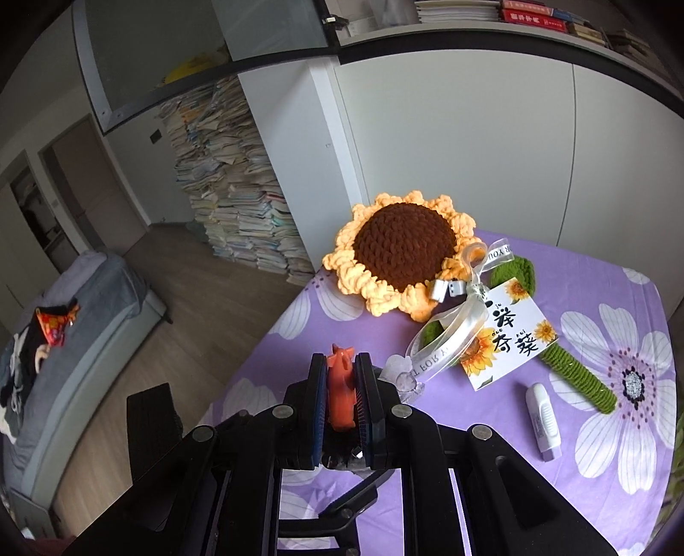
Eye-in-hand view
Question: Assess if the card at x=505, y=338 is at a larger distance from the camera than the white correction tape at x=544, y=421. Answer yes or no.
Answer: yes

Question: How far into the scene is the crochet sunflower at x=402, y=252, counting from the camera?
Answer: 29 cm

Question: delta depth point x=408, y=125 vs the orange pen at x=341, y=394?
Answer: 37 cm

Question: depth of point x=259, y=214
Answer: 105 cm

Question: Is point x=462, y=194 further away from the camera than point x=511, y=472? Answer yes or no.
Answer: yes

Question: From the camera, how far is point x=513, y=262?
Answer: 28 cm

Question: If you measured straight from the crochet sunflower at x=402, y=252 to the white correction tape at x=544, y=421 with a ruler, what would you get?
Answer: 23 cm

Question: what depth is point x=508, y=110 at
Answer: 34 cm

